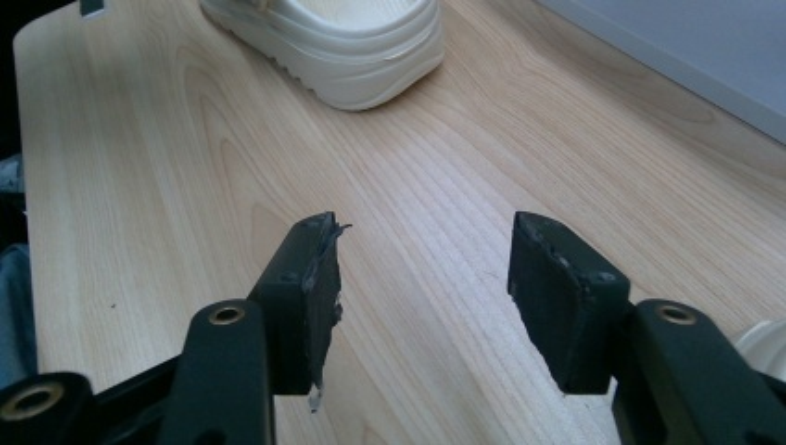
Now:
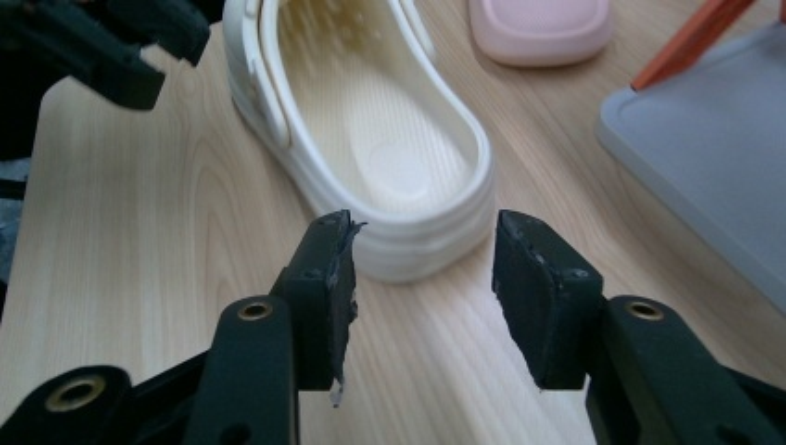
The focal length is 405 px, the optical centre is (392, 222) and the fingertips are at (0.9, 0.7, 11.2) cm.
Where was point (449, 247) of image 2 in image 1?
[411, 58]
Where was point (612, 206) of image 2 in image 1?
[538, 34]
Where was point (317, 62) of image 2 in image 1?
out of view
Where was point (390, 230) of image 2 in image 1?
[352, 38]
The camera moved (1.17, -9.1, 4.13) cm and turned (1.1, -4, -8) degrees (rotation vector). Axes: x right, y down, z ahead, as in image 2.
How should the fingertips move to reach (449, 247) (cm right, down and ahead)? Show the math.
In image 1: (411, 58)
Lens distortion: small
With the camera's turn undone = (411, 58) rotated by (-1.1, 4, 8) degrees = (461, 72)
Parallax in y = 72 - 247 = -175 px
Pixels from centre = 72 - 222 = -150 px
Depth = (focal length * move down - pixels from centre * move ahead) / parallax = (405 * (-9.1) - (-150) * 4.13) / (-175) = (-3685.5 - (-619.5)) / (-175) = -3066 / (-175) = 17.5 cm
Right of the camera = (x - centre x) * depth / focal length = (449 - 392) * 17.5 / 405 = 2.5 cm
Down from the camera = (y - centre y) * depth / focal length = (247 - 222) * 17.5 / 405 = 1.1 cm
From the fingertips = (right, down, depth) - fingertips = (2.5, 1.1, 17.5) - (0.9, 0.7, 11.2) = (1.6, 0.4, 6.3) cm
Would the fingertips close on that exact spot? no
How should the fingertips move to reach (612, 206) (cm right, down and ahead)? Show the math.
In image 1: (538, 34)
Lens distortion: small
With the camera's turn undone = (538, 34) rotated by (-1.1, 4, 8) degrees = (594, 62)
Parallax in y = 62 - 206 = -144 px
Pixels from centre = 62 - 222 = -160 px
Depth = (focal length * move down - pixels from centre * move ahead) / parallax = (405 * (-9.1) - (-160) * 4.13) / (-144) = (-3685.5 - (-660.8)) / (-144) = -3024.7 / (-144) = 21.0 cm
Right of the camera = (x - centre x) * depth / focal length = (612 - 392) * 21.0 / 405 = 11.4 cm
Down from the camera = (y - centre y) * depth / focal length = (206 - 222) * 21.0 / 405 = -0.8 cm
From the fingertips = (right, down, depth) - fingertips = (11.4, -0.8, 21.0) - (0.9, 0.7, 11.2) = (10.5, -1.5, 9.8) cm
Would the fingertips close on that exact spot? no
